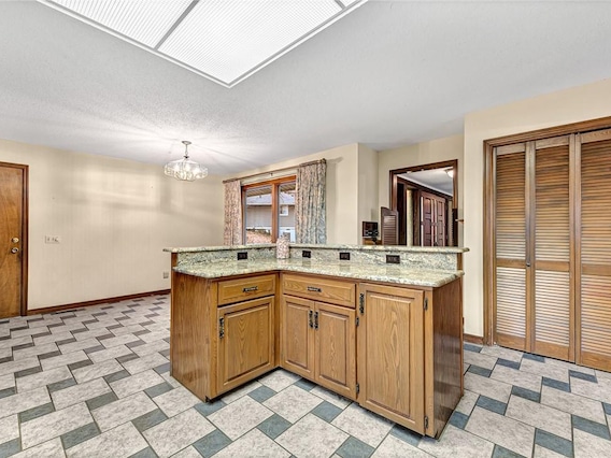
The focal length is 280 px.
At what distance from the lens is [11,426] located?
172 cm

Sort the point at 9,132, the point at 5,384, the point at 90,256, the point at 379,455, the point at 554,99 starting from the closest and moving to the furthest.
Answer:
the point at 379,455, the point at 5,384, the point at 554,99, the point at 9,132, the point at 90,256

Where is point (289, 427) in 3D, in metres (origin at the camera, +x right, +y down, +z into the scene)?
(-0.09, 1.18, 1.69)

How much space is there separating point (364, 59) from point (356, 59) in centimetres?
6

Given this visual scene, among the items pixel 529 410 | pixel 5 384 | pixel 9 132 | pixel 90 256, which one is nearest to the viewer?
pixel 529 410

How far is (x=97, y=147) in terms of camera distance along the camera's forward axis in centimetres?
419

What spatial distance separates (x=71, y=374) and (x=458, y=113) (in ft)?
14.4

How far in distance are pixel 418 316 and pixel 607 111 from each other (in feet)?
8.27

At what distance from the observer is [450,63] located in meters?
2.15

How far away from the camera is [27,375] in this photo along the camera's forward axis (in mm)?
2312

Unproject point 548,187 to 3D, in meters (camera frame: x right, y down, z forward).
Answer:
(2.28, -0.39, 2.64)

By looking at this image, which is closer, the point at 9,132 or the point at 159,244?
the point at 9,132

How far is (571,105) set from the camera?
2.49 metres

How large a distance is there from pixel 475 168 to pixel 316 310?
7.57ft

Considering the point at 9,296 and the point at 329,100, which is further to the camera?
the point at 9,296

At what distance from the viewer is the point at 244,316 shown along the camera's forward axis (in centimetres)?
208

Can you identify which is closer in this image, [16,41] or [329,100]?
[16,41]

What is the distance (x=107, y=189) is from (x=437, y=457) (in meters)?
5.43

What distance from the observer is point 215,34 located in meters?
1.78

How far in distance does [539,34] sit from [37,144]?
5.79 m

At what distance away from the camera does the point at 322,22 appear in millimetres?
1656

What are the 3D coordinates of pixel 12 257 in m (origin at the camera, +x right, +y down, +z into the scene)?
(-4.05, 0.39, 3.94)

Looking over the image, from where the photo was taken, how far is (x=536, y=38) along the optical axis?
186 centimetres
